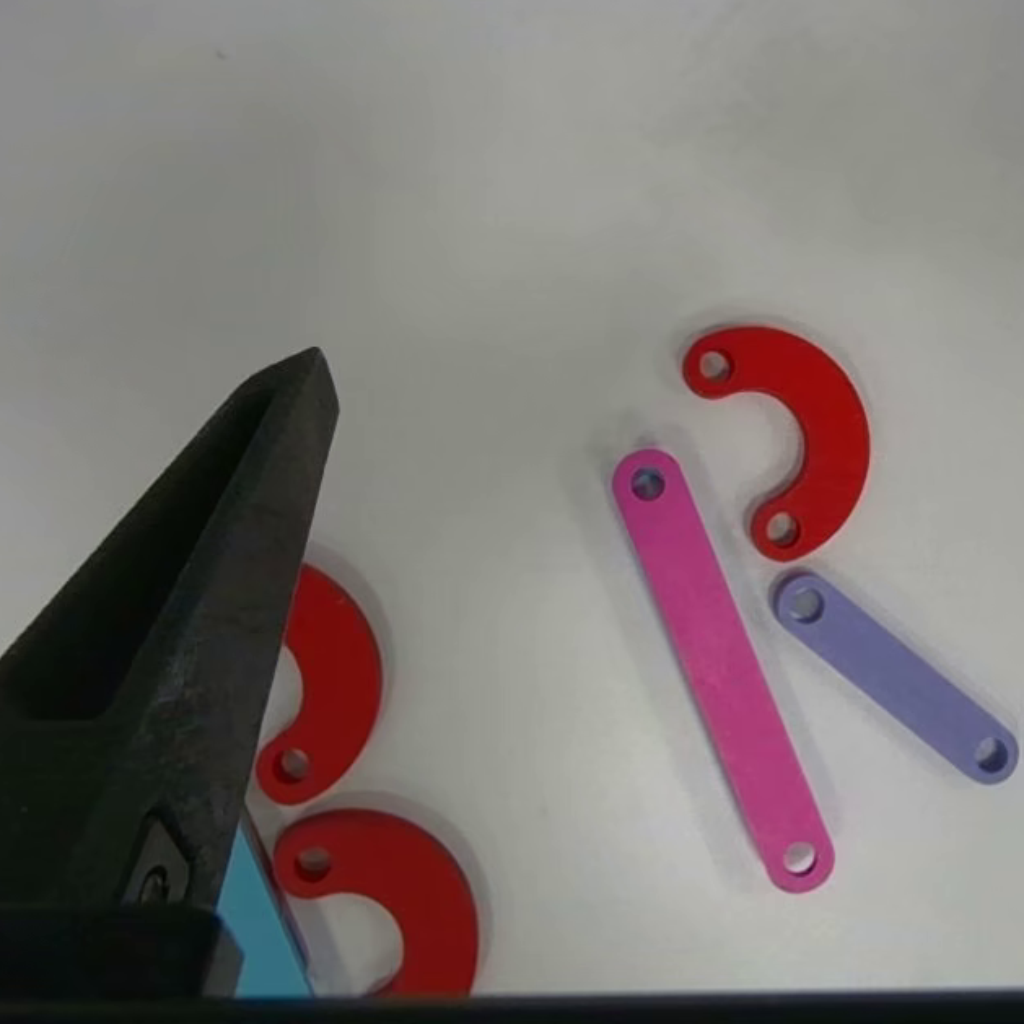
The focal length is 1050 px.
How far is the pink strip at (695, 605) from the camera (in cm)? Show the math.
Actual size ≈ 13.1 cm
Edge pixels: (634, 453), (810, 887)
Apparent size = sqrt((810 - 634)^2 + (887 - 453)^2) = 468 px
Depth = focal length * actual size / apparent size = 1050 * 13.1 / 468 = 29.4 cm
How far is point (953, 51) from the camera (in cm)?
32.0
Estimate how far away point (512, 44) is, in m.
0.305
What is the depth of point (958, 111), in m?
0.320
